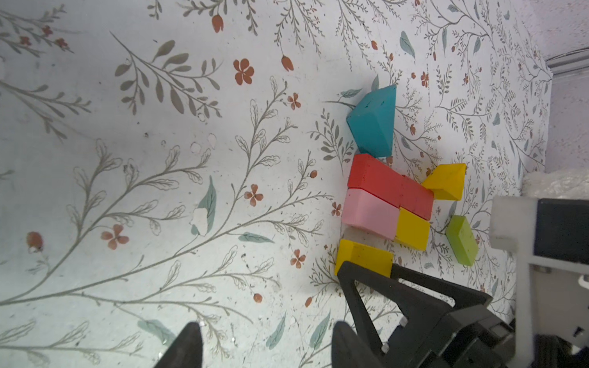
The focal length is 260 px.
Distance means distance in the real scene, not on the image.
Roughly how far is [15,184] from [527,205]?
10.42 inches

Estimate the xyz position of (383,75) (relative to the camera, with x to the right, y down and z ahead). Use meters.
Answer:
(0.086, -0.100, 0.269)

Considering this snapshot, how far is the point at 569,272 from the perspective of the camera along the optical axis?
0.472ft

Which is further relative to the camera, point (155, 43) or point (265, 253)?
point (265, 253)

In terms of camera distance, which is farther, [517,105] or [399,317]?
[517,105]

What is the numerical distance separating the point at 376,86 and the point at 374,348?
210 mm

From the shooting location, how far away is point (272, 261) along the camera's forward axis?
0.634 ft

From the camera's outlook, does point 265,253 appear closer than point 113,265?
No

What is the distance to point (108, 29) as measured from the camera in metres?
0.13

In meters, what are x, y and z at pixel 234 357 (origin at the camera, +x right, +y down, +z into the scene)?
(-0.042, 0.111, 0.175)

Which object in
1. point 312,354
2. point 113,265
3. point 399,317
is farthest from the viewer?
point 399,317

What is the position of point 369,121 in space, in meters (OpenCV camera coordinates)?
(0.060, -0.048, 0.224)

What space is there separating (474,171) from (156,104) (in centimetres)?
42.1

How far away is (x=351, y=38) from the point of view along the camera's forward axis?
240 millimetres

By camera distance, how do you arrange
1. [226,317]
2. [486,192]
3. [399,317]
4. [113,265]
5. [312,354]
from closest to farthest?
[113,265], [226,317], [312,354], [399,317], [486,192]

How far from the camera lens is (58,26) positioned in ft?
0.38

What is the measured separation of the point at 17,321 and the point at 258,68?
0.18 m

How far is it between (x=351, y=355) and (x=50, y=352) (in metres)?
0.14

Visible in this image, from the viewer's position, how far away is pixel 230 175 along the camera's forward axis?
17.2 centimetres

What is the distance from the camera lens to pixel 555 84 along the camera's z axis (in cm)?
65.6

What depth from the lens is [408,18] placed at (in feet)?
0.97

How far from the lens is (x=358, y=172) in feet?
0.78

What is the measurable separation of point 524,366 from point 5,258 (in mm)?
268
